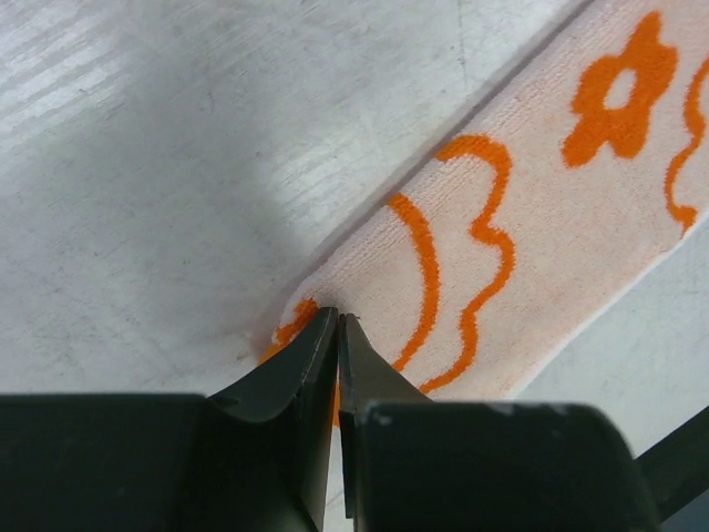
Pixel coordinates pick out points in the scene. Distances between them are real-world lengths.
measured distance the spot at column 371, row 483 to the spot at column 246, row 479:
2.5 cm
the spot at column 374, row 299 depth (from camera):
15.7 cm
the spot at column 246, row 479 depth (from camera):
4.9 cm
the spot at column 519, row 338 depth beyond the spot at column 187, row 472:
15.8 cm
farther one between the spot at column 265, row 81 and the spot at column 371, row 483:
the spot at column 265, row 81
